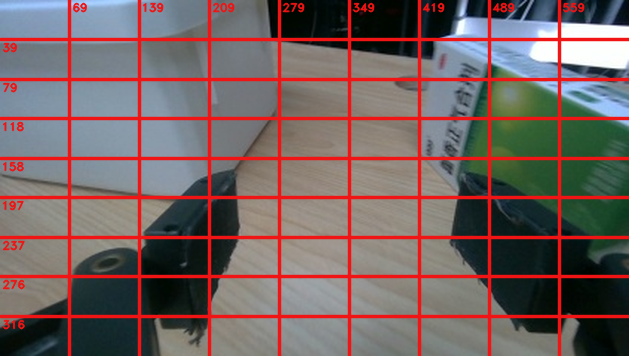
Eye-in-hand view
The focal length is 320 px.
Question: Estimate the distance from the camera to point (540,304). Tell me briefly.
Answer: Roughly 6.8 cm.

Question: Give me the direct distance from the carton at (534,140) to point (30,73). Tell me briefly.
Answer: Roughly 27.1 cm in a straight line.

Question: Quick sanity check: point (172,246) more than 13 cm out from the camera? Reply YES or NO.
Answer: NO

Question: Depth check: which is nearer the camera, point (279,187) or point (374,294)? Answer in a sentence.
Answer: Pretty sure it's point (374,294).

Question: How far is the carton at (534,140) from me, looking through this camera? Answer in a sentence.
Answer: It's 15.6 cm away.

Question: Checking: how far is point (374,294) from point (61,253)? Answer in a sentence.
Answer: The distance is about 19.8 cm.

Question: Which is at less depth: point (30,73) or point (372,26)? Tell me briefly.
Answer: Looks like point (30,73).

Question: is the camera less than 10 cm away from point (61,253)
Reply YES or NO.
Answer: NO

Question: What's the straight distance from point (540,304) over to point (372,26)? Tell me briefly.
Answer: ~193.2 cm

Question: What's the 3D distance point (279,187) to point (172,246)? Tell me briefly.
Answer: 17.9 cm

